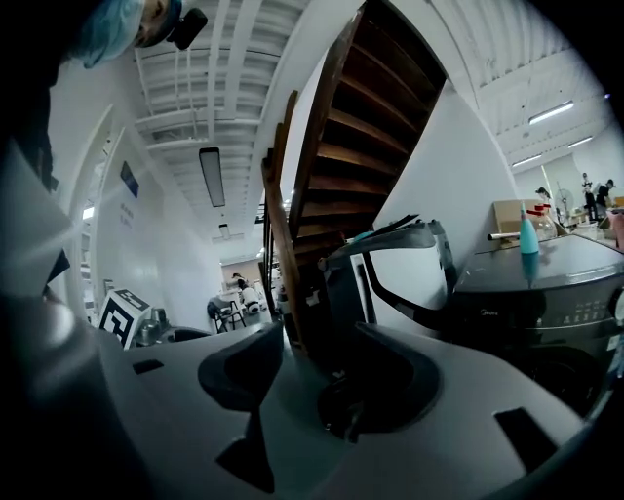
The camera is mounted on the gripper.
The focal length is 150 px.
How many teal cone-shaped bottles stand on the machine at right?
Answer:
One.
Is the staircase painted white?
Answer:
No, the staircase is dark brown wood.
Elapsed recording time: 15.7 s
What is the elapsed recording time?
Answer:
15.7 s
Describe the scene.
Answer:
A fisheye view shows an indoor workspace with white walls, a white ribbed ceiling and a brown wooden staircase. Dark gripper jaws are in the foreground, with a black appliance holding a teal bottle on the right and a black-and-white marker cube on the left. People can be seen in the background.
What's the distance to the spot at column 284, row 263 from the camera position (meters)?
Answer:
~1.49 meters
